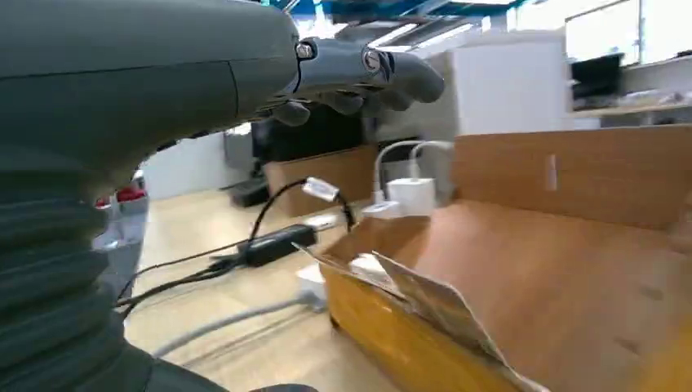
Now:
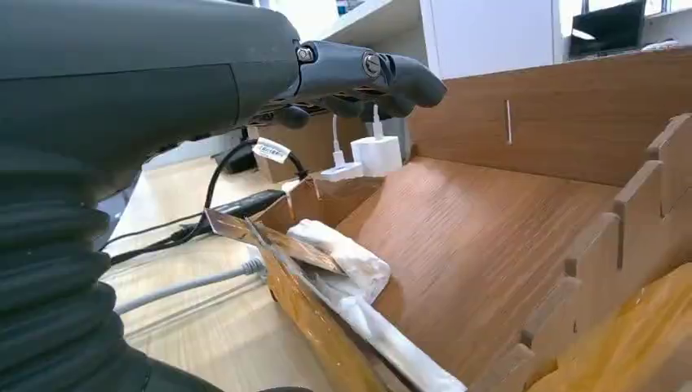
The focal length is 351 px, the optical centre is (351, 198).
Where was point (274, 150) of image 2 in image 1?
[322, 189]
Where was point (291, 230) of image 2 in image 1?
[354, 263]
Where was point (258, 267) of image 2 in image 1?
[310, 297]
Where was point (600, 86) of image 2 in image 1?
[638, 149]
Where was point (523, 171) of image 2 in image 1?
[566, 215]
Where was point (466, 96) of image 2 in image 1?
[511, 149]
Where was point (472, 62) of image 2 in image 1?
[495, 113]
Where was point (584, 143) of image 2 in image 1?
[624, 193]
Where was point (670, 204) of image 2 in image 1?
out of view
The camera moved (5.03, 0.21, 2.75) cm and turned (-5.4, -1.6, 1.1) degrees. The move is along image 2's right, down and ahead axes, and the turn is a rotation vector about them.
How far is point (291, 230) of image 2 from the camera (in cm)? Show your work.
In image 1: (354, 263)
Lens distortion: small
Without the rotation = (354, 263) rotated by (5.4, 1.6, -1.1) degrees = (365, 229)
Shift in x = 365 - 291 = 74 px
Pixels from centre = 365 - 351 = 14 px
Depth = (focal length * move right - pixels from centre * move ahead) / shift = (351 * 5.03 - 14 * 2.75) / 74 = (1765.53 - 38.5) / 74 = 1727.03 / 74 = 23.3 cm
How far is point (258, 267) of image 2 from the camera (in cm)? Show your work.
In image 1: (310, 297)
Lens distortion: small
Without the rotation = (310, 297) rotated by (5.4, 1.6, -1.1) degrees = (322, 263)
Shift in x = 322 - 258 = 64 px
Pixels from centre = 322 - 351 = -29 px
Depth = (focal length * move right - pixels from centre * move ahead) / shift = (351 * 5.03 - (-29) * 2.75) / 64 = (1765.53 - (-79.75)) / 64 = 1845.28 / 64 = 28.8 cm
